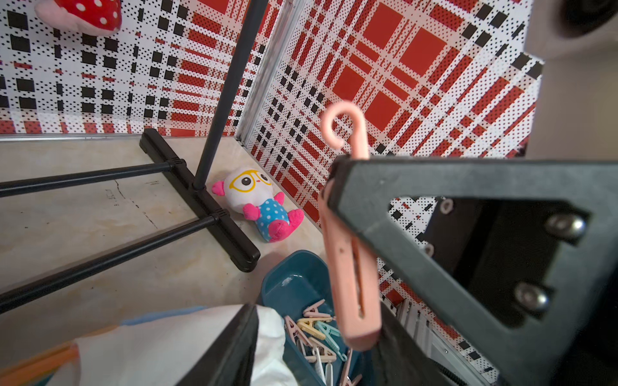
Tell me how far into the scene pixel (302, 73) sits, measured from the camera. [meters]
0.650

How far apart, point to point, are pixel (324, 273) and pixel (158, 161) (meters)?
0.429

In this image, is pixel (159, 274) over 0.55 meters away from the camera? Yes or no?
No

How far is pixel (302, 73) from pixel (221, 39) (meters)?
0.226

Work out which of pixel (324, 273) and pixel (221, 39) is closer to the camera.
pixel (324, 273)

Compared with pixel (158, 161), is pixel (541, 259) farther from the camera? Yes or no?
No

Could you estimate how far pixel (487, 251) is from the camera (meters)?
0.076

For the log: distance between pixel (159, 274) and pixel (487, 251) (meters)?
0.415

